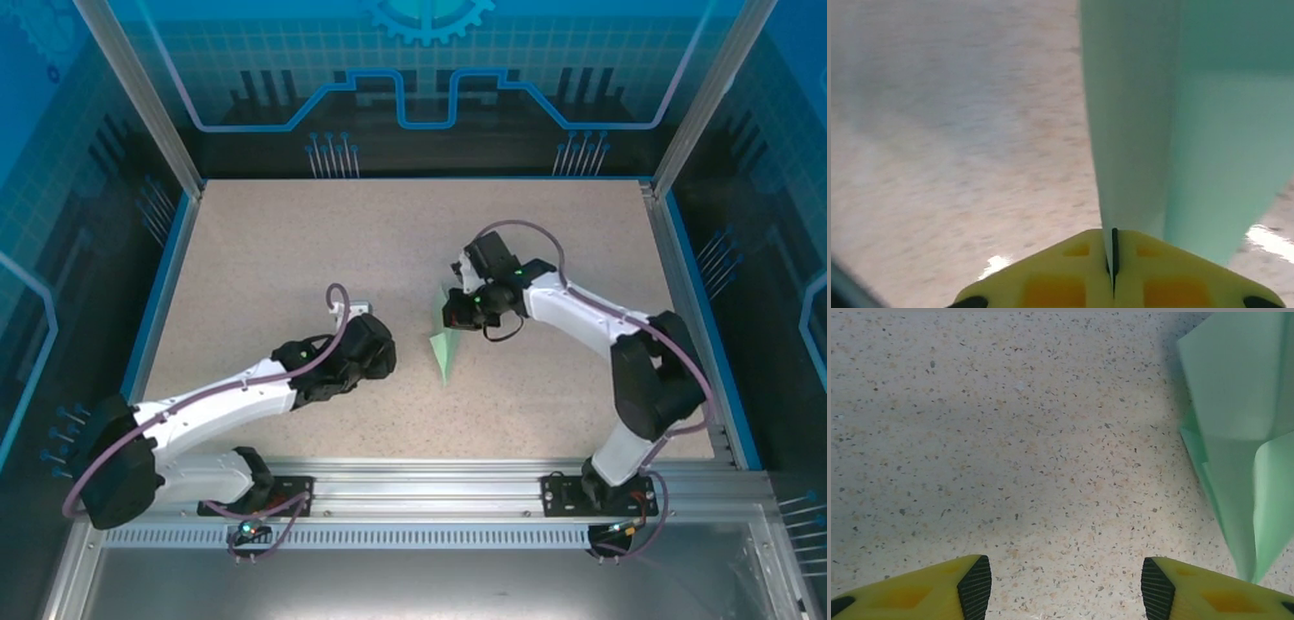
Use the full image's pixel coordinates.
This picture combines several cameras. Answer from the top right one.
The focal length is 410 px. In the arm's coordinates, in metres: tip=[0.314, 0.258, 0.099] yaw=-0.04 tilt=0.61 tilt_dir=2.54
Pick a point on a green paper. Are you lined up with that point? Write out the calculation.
Green paper: at (1133, 35)
Going straight down, the gripper lands at: (1220, 157)
Error right in the image: about -0.040 m
Error up in the image: about 0.049 m
Image right, in the arm's axes = (cos(yaw), sin(yaw)) = (cos(-0.04), sin(-0.04)) = (0.999, -0.040)
Image up, in the arm's axes = (-sin(yaw), cos(yaw)) = (0.040, 0.999)
Move = error right * image right + error up * image up = -0.040 * (0.999, -0.040) + 0.049 * (0.040, 0.999) = (-0.038, 0.051) m
New position = tip + move = (0.314, 0.258) + (-0.038, 0.051) = (0.276, 0.309) m
Distance to move = sqrt((-0.038)^2 + 0.051^2) = 0.064 m
Lined up (within 0.02 m)? 0.064 >= 0.02, so no
